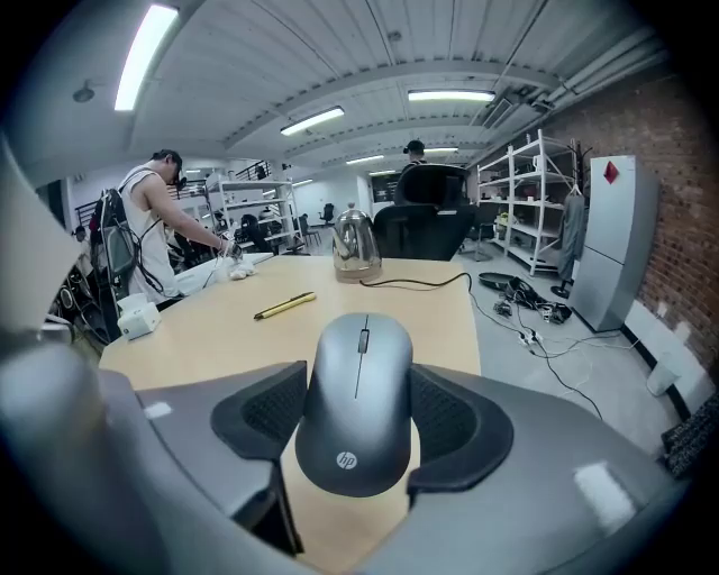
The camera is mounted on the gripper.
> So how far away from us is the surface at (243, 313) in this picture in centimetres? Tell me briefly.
About 40.3 centimeters.
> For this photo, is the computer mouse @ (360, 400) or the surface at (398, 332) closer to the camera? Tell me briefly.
The computer mouse @ (360, 400) is in front.
